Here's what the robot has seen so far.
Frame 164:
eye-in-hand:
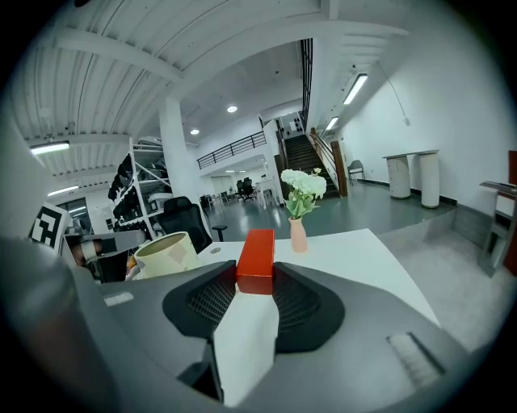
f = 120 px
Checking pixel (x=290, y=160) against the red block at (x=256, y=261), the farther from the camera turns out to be pixel (x=290, y=160).
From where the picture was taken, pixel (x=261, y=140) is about 625 cm away.
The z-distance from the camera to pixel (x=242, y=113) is 596 cm.
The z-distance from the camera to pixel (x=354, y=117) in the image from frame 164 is 241 cm.
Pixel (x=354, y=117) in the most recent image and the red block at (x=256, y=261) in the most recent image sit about 428 cm from each other.
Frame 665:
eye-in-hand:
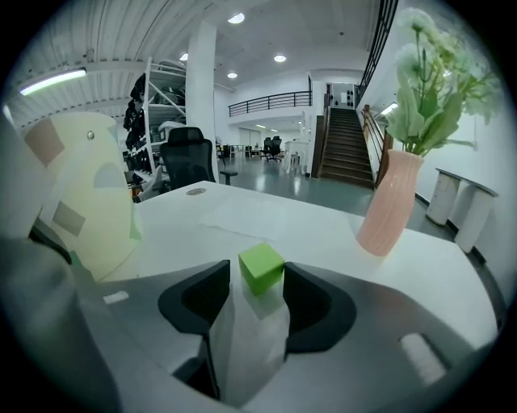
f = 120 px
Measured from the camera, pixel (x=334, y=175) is 227 cm away.
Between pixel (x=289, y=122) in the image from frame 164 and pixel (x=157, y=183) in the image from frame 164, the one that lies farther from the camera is pixel (x=289, y=122) in the image from frame 164.
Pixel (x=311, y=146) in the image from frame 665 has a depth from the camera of 217 cm.
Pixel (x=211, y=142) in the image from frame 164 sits 669 cm from the camera.
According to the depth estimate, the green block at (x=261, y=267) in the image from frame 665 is 9 cm from the camera.
